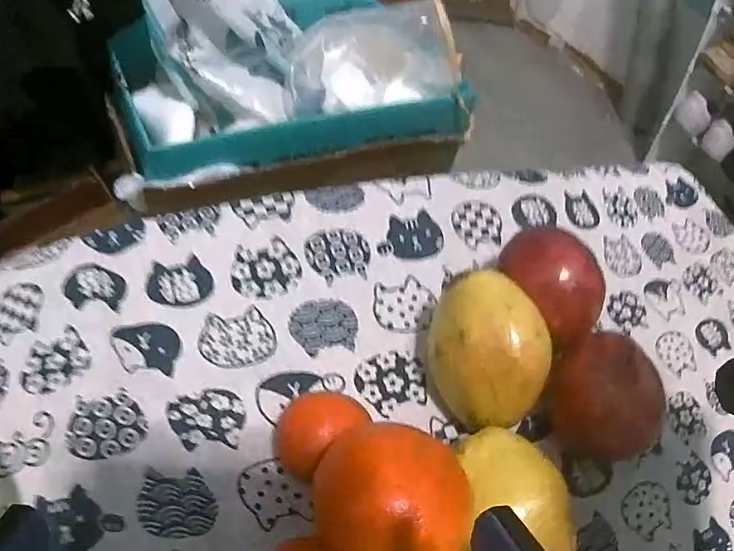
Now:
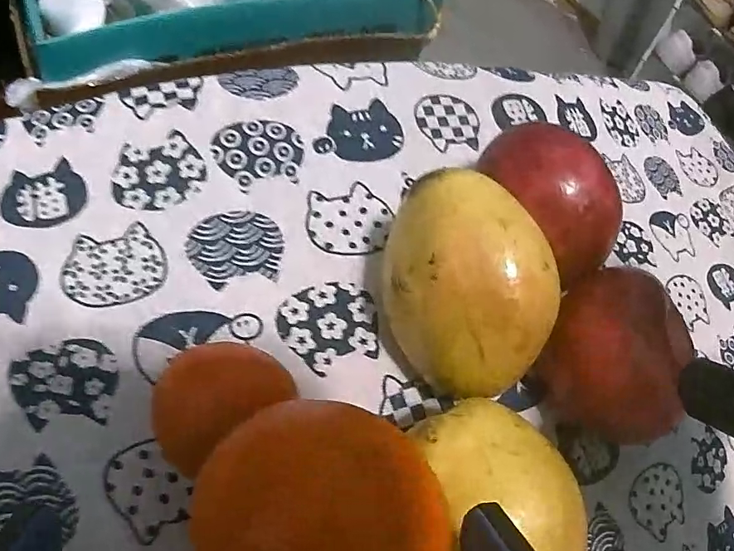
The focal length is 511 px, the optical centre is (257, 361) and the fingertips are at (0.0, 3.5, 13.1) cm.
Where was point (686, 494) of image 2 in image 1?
[672, 506]
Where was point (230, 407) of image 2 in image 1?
[330, 433]
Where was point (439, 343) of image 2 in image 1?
[467, 391]
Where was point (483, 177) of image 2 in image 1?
[497, 273]
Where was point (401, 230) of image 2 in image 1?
[441, 313]
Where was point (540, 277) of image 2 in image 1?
[535, 343]
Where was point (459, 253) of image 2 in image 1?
[479, 329]
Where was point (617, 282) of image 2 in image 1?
[600, 344]
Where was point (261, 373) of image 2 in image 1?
[349, 411]
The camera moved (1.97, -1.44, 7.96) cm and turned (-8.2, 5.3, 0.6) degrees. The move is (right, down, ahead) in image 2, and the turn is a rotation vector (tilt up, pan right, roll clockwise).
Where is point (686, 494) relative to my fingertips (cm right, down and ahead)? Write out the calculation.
Match in image 1: (672, 506)
Lens distortion: significant, but it mostly cancels in the depth
With the camera's turn undone = (672, 506) rotated by (8.2, -5.3, -0.6) degrees = (590, 419)
Shift in x = 590 - 686 = -96 px
Pixels from centre = 590 - 257 = 333 px
Depth = (focal length * move right - pixels from centre * move ahead) / shift = (511 * 1.97 - 333 * 7.96) / (-96) = (1006.67 - 2650.68) / (-96) = -1644.01 / (-96) = 17.1 cm
Right of the camera ~ 20.3 cm
Down from the camera ~ 6.3 cm
From the fingertips = (right, down, depth) - fingertips = (20.3, 6.3, 17.1) - (0.0, 3.5, 13.1) = (20.3, 2.8, 4.0) cm
Would closing now pinch that exact spot? no
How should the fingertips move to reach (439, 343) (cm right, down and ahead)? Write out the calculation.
Match in image 1: (467, 391)
Lens distortion: too large to triangulate
Depth ~ 16.2 cm
Right of the camera ~ 6.0 cm
Down from the camera ~ -0.6 cm
From the fingertips = (right, down, depth) - fingertips = (6.0, -0.6, 16.2) - (0.0, 3.5, 13.1) = (6.0, -4.1, 3.1) cm
Would closing now pinch that exact spot? no
